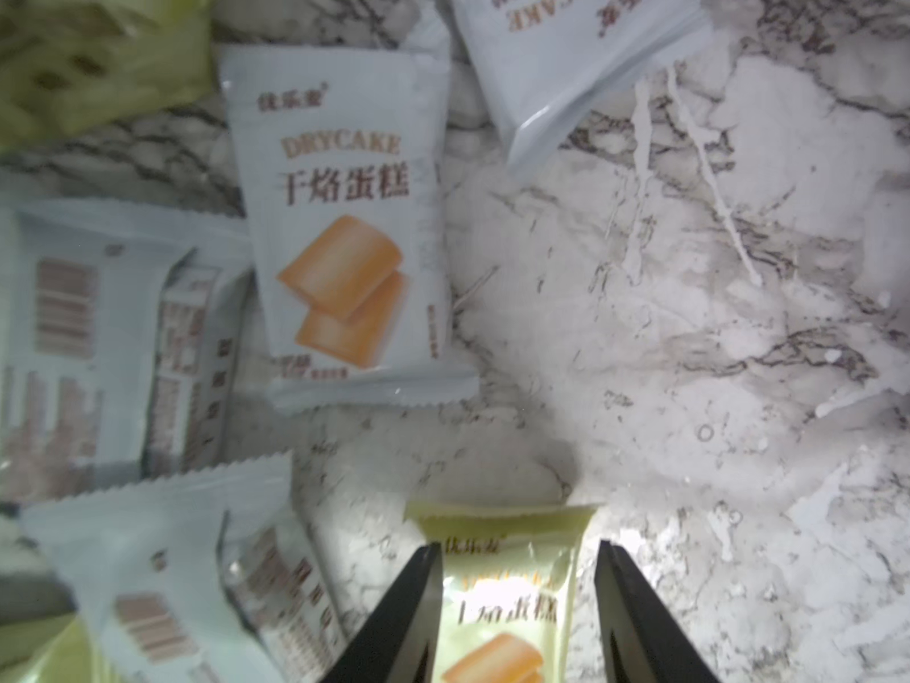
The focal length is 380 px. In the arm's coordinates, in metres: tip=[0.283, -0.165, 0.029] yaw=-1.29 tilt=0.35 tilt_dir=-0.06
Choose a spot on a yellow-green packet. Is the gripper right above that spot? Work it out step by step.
Yellow-green packet: at (504, 604)
Spot straight below the gripper: (510, 546)
Error right in the image ≈ -0.001 m
Error up in the image ≈ -0.015 m
Image right, in the arm's axes = (cos(yaw), sin(yaw)) = (cos(-1.29), sin(-1.29)) = (0.277, -0.961)
Image up, in the arm's axes = (-sin(yaw), cos(yaw)) = (0.961, 0.277)
Move = error right × image right + error up × image up = -0.001 × (0.277, -0.961) + (-0.015) × (0.961, 0.277) = (-0.015, -0.003) m
Target = tip + move = (0.283, -0.165) + (-0.015, -0.003) = (0.268, -0.168) m
Distance to move = √((-0.015)² + (-0.003)²) = 0.015 m
Lined up (within 0.02 m)? 0.015 < 0.02, so yes
